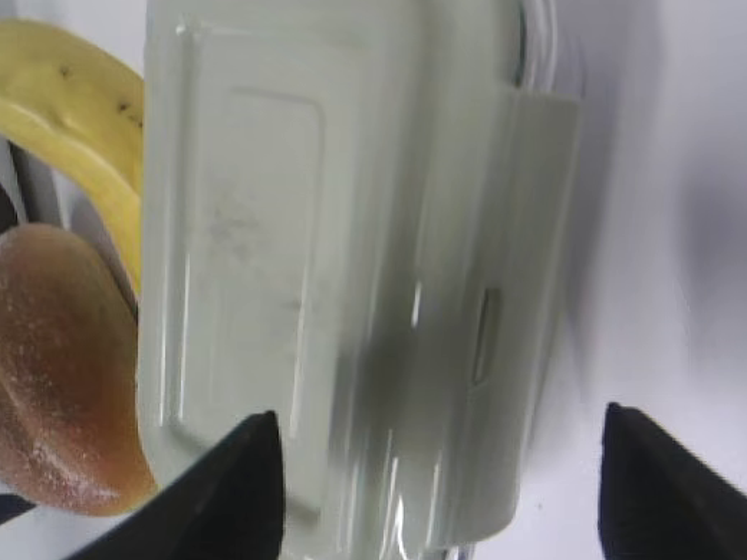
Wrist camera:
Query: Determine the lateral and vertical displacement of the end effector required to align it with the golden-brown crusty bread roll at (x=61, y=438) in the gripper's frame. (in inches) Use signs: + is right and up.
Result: -5.0, -2.6
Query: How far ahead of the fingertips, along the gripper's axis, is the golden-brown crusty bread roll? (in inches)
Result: 4.1
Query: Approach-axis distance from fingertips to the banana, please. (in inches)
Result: 4.3
